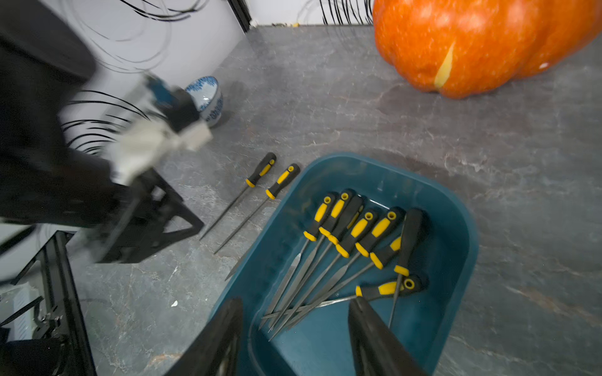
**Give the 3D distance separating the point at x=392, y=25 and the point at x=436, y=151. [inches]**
5.8 inches

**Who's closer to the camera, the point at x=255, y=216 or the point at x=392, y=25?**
The point at x=392, y=25

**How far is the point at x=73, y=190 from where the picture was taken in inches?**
6.0 inches

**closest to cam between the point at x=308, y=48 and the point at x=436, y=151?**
The point at x=436, y=151

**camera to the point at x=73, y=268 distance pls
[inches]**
16.8 inches

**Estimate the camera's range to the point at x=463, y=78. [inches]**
8.8 inches

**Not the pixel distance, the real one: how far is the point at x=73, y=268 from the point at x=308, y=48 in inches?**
25.6 inches

